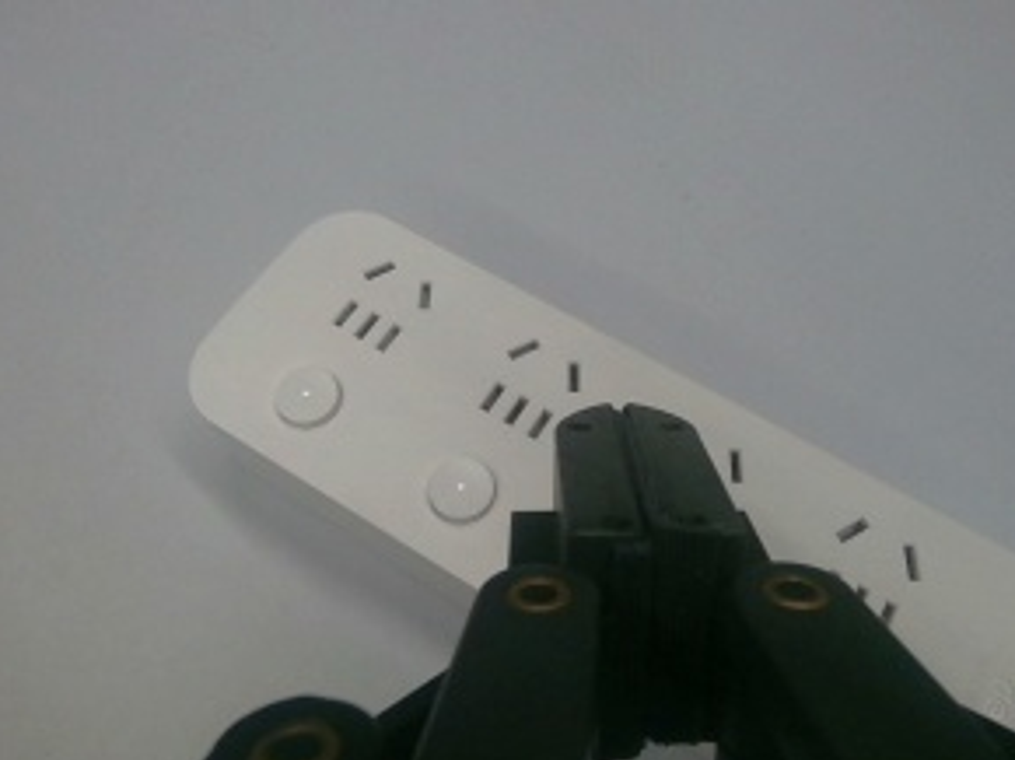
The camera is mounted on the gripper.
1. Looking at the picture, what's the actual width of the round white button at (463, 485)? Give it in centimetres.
The round white button at (463, 485): about 1.4cm.
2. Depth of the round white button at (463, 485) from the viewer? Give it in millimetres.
It's 163mm away.
